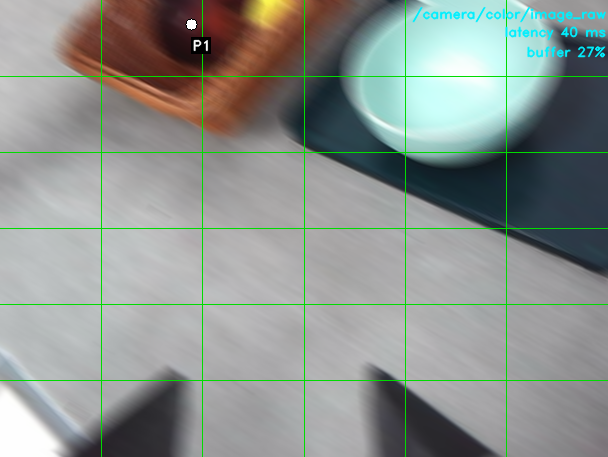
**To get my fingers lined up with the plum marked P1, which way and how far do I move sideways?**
left 6.7 centimeters

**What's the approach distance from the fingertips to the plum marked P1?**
about 37.0 centimeters

